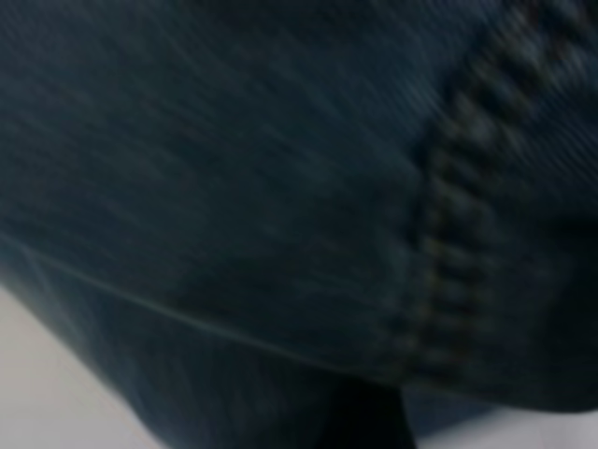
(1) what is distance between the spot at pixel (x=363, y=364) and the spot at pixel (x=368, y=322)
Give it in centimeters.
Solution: 1.1cm
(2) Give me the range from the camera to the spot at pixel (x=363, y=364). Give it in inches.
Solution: It's roughly 4.2in from the lens.
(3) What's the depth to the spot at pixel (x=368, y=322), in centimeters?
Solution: Roughly 11.4cm from the viewpoint.
